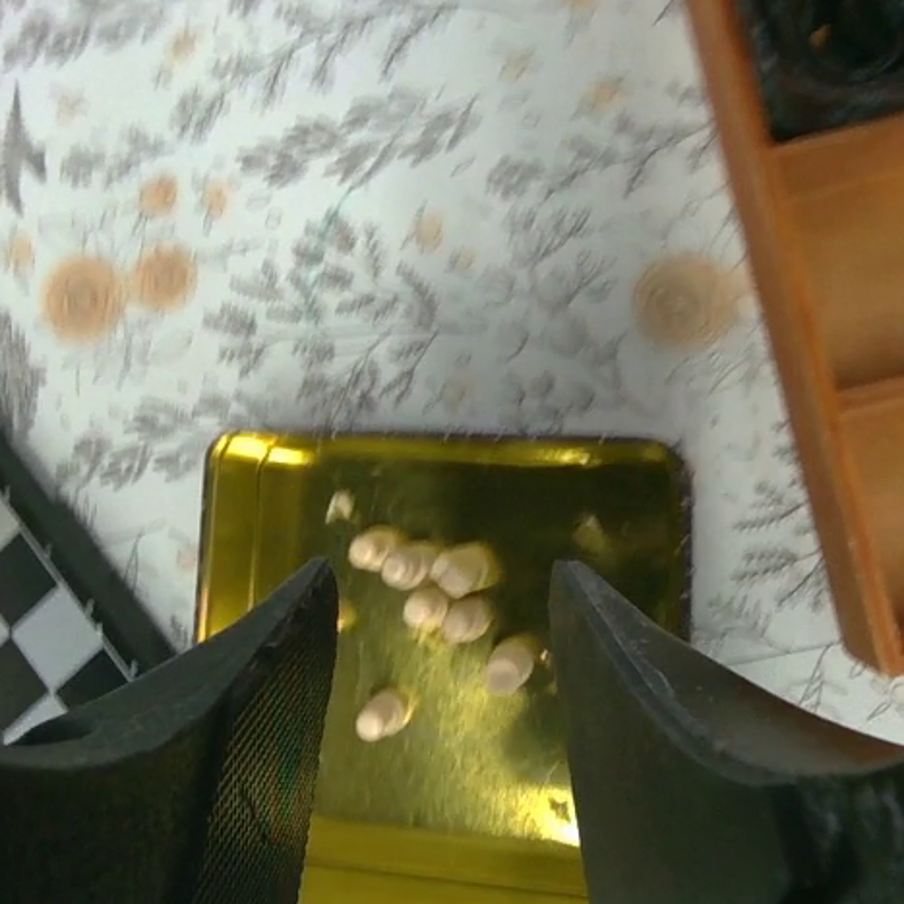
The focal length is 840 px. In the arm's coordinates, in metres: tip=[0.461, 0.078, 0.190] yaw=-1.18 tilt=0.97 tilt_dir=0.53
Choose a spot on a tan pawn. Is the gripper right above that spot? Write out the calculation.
Tan pawn: at (467, 566)
Spot straight below the gripper: (542, 558)
Error right in the picture: about -0.024 m
Error up in the picture: about -0.002 m
Picture right, in the arm's axes = (cos(yaw), sin(yaw)) = (cos(-1.18), sin(-1.18)) = (0.381, -0.925)
Picture up, in the arm's axes = (-sin(yaw), cos(yaw)) = (0.925, 0.381)
Move = error right * picture right + error up * picture up = -0.024 * (0.381, -0.925) + (-0.002) * (0.925, 0.381) = (-0.011, 0.021) m
Target = tip + move = (0.461, 0.078) + (-0.011, 0.021) = (0.450, 0.099) m
Length of the move = sqrt((-0.011)^2 + 0.021^2) = 0.024 m
Lined up (within 0.02 m)? 0.024 >= 0.02, so no
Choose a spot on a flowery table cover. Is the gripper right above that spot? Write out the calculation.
Flowery table cover: at (301, 213)
Spot straight below the gripper: (542, 558)
Error right in the picture: about -0.101 m
Error up in the picture: about 0.148 m
Picture right, in the arm's axes = (cos(yaw), sin(yaw)) = (cos(-1.18), sin(-1.18)) = (0.381, -0.925)
Picture up, in the arm's axes = (-sin(yaw), cos(yaw)) = (0.925, 0.381)
Move = error right * picture right + error up * picture up = -0.101 * (0.381, -0.925) + 0.148 * (0.925, 0.381) = (0.098, 0.150) m
Target = tip + move = (0.461, 0.078) + (0.098, 0.150) = (0.559, 0.228) m
Length of the move = sqrt(0.098^2 + 0.150^2) = 0.179 m
Lined up (within 0.02 m)? 0.179 >= 0.02, so no
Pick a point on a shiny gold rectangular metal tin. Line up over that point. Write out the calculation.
Shiny gold rectangular metal tin: at (444, 831)
Spot straight below the gripper: (542, 558)
Error right in the picture: about -0.039 m
Error up in the picture: about -0.106 m
Picture right, in the arm's axes = (cos(yaw), sin(yaw)) = (cos(-1.18), sin(-1.18)) = (0.381, -0.925)
Picture up, in the arm's axes = (-sin(yaw), cos(yaw)) = (0.925, 0.381)
Move = error right * picture right + error up * picture up = -0.039 * (0.381, -0.925) + (-0.106) * (0.925, 0.381) = (-0.113, -0.004) m
Target = tip + move = (0.461, 0.078) + (-0.113, -0.004) = (0.348, 0.074) m
Length of the move = sqrt((-0.113)^2 + (-0.004)^2) = 0.113 m
Already lined up (within 0.02 m)? 0.113 >= 0.02, so no
